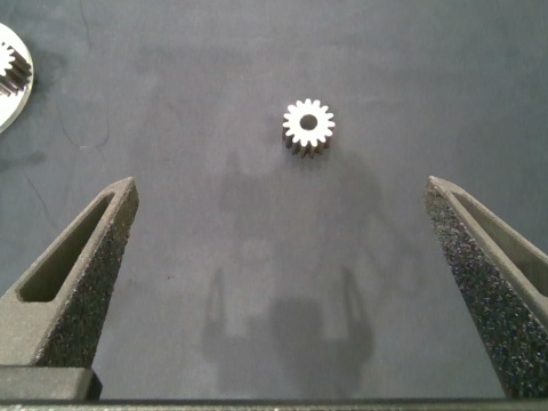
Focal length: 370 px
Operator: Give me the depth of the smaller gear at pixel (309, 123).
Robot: 31.2 cm
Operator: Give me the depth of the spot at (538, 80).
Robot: 34.1 cm
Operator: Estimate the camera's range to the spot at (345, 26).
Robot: 35.4 cm
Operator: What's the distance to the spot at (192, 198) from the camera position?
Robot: 31.7 cm
